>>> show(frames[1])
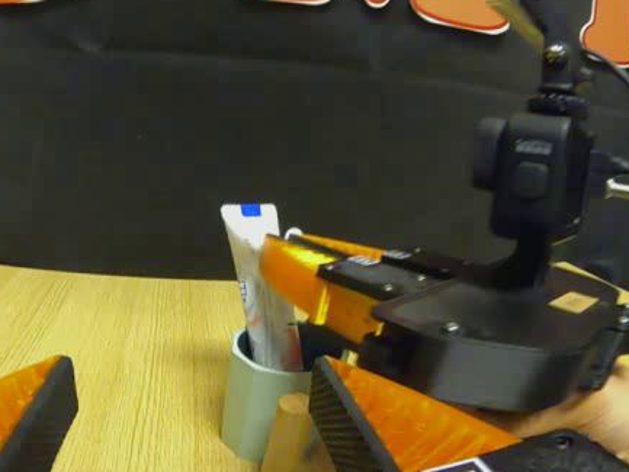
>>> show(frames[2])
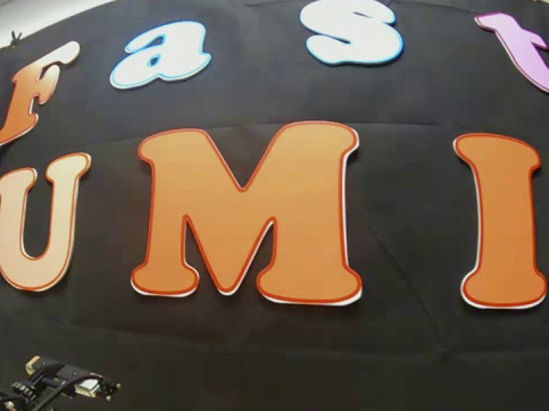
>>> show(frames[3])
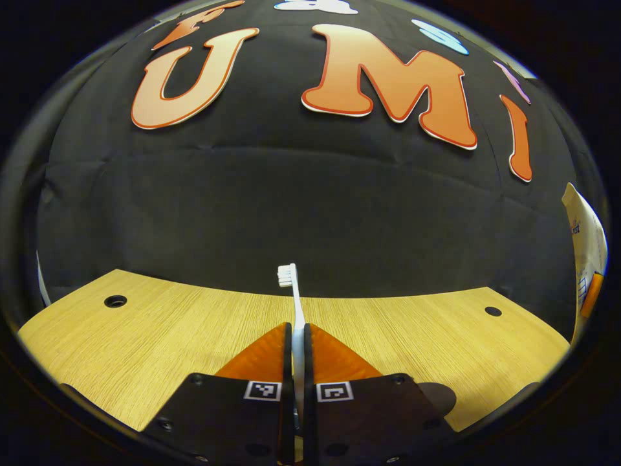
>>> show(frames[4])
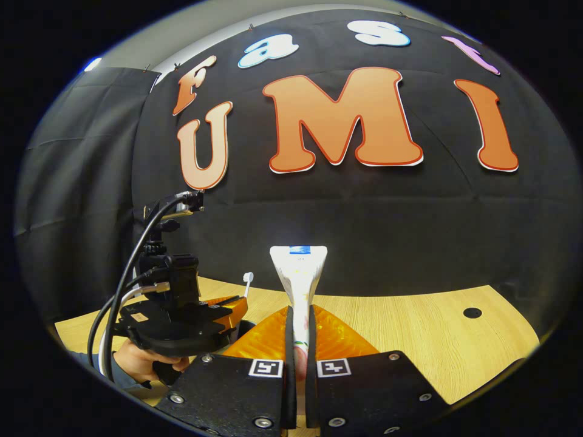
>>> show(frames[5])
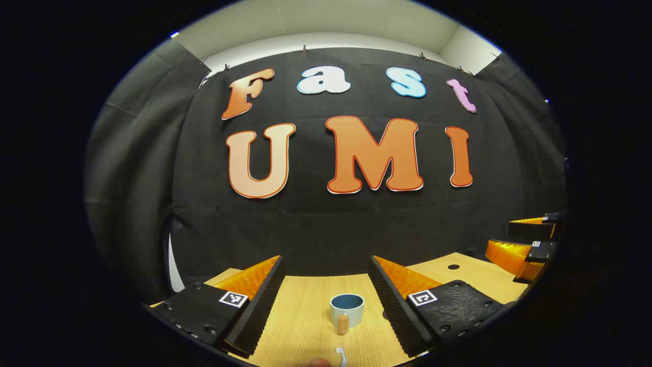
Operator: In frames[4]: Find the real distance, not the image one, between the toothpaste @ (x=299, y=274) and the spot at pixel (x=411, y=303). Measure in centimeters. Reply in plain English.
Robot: I get 42.2 centimeters.
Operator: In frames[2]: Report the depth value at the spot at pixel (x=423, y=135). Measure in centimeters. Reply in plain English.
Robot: 53.0 centimeters or so.
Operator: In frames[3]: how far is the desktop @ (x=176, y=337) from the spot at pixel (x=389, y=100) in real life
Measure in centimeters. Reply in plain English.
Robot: Roughly 61.5 centimeters.
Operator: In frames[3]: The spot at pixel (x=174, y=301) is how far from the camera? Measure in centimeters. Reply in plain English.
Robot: Depth: 34.4 centimeters.
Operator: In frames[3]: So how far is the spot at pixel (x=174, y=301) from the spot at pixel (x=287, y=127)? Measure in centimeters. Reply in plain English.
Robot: Approximately 44.8 centimeters.
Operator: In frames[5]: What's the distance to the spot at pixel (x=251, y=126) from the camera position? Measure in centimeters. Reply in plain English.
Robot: 58.0 centimeters from the camera.
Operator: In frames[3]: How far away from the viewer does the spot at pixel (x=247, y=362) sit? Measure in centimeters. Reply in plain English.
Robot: I'd say 8.5 centimeters.
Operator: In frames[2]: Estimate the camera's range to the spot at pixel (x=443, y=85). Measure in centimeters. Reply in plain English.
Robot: About 55.2 centimeters.
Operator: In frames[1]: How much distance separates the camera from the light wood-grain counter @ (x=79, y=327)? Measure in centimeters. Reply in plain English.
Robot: It's 46.2 centimeters away.
